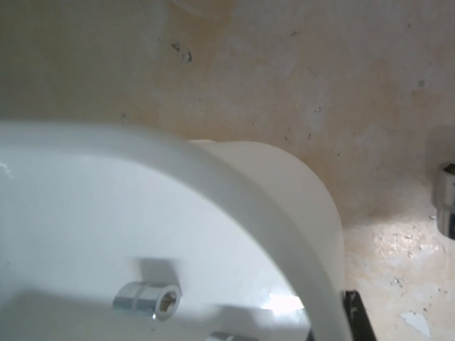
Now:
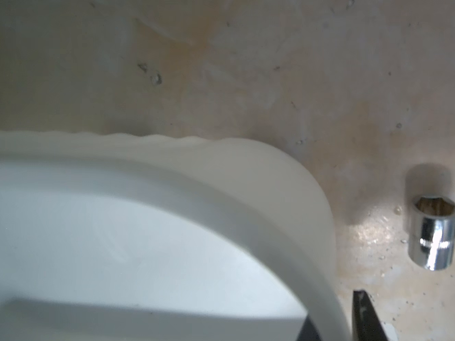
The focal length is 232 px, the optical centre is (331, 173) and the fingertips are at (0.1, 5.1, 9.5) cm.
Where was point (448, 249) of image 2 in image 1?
out of view
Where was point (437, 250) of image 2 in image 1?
out of view
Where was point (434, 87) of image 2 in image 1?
out of view
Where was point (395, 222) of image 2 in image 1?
[421, 195]
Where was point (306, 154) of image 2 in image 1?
[325, 122]
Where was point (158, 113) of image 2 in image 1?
[188, 90]
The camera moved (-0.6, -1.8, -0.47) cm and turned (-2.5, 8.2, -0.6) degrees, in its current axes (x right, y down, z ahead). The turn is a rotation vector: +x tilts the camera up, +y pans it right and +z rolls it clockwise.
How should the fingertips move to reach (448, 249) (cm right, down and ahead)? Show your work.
Match in image 1: out of view, so can't triangulate
Depth by eye ≈ 9.7 cm
Right of the camera ≈ 4.9 cm
Down from the camera ≈ 3.0 cm
Offset = (right, down, depth) − fingertips = (4.9, 3.0, 9.7) − (0.1, 5.1, 9.5) = (4.8, -2.1, 0.2) cm
Between the fingers? maybe
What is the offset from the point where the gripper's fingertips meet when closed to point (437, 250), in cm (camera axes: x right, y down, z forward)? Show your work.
Match in image 1: out of view, so can't triangulate
Depth by eye ≈ 9.7 cm
Right of the camera ≈ 4.4 cm
Down from the camera ≈ 3.0 cm
Offset = (right, down, depth) − fingertips = (4.4, 3.0, 9.7) − (0.1, 5.1, 9.5) = (4.3, -2.1, 0.2) cm
Between the fingers? maybe
